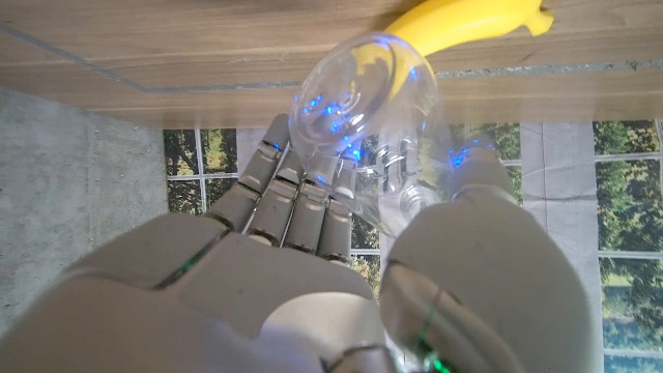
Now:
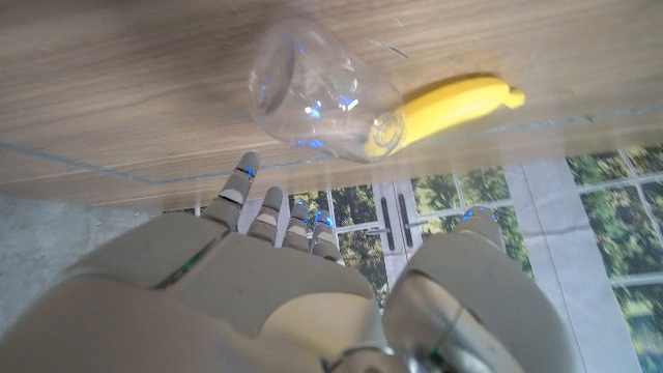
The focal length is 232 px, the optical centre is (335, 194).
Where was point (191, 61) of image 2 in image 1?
out of view
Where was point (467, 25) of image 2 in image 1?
out of view
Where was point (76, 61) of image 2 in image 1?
out of view
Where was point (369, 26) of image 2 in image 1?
out of view
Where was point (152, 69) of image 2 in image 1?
out of view
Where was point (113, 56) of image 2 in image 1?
out of view
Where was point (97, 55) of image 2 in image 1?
out of view
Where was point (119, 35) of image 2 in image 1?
out of view
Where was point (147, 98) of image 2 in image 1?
out of view
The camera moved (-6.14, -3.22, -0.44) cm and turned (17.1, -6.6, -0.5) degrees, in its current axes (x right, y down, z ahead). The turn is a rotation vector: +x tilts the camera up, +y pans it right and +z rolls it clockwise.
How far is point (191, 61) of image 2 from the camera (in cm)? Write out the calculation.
Same point in image 1: out of view, so can't triangulate
Estimated depth ≈ 16.2 cm
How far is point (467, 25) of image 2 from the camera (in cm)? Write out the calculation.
Same point in image 1: out of view, so can't triangulate
Estimated depth ≈ 14.4 cm
